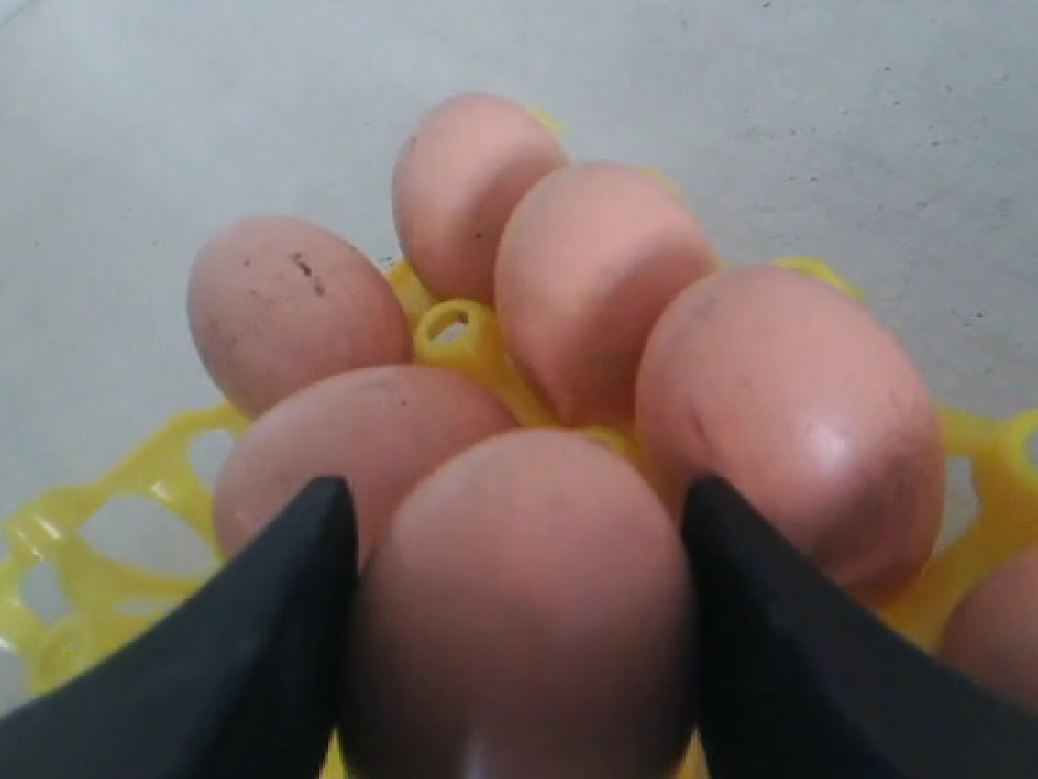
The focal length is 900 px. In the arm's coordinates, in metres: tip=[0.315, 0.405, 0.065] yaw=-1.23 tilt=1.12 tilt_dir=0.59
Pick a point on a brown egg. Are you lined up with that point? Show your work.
Brown egg: pixel (519, 605)
Where the gripper would land if lowered vertically: (521, 540)
Offset right in the image: about 0.011 m
Offset up in the image: about -0.020 m
Image right, in the arm's axes = (cos(yaw), sin(yaw)) = (cos(-1.23), sin(-1.23)) = (0.334, -0.942)
Image up, in the arm's axes = (-sin(yaw), cos(yaw)) = (0.942, 0.334)
Move = offset right * image right + offset up * image up = 0.011 * (0.334, -0.942) + (-0.020) * (0.942, 0.334) = (-0.015, -0.017) m
Goal = tip + move = (0.315, 0.405) + (-0.015, -0.017) = (0.300, 0.388) m
Distance to move = sqrt((-0.015)^2 + (-0.017)^2) = 0.023 m
Lined up (within 0.02 m)? 0.023 >= 0.02, so no
